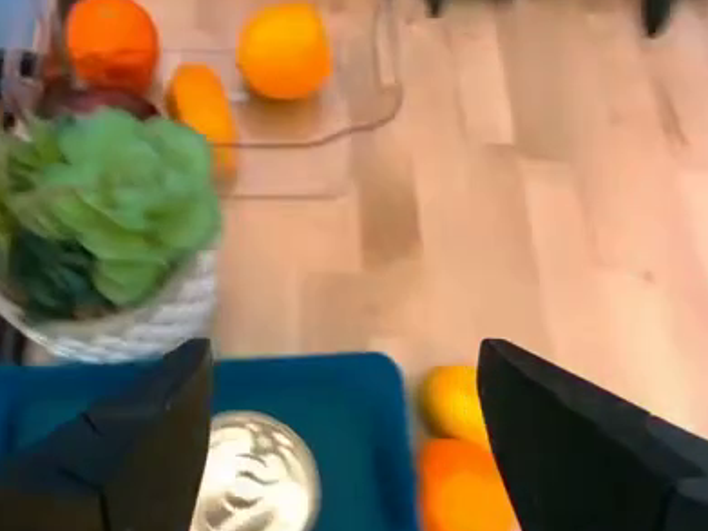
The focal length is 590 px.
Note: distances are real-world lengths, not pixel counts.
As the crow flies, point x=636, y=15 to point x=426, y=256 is 0.372 metres.
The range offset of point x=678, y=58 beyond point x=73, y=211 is 0.350 metres.
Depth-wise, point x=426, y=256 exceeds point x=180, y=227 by 0.193 metres.
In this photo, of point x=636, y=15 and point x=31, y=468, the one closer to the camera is point x=31, y=468.
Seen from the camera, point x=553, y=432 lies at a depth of 0.082 metres.
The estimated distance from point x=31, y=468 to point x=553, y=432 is 0.065 metres.
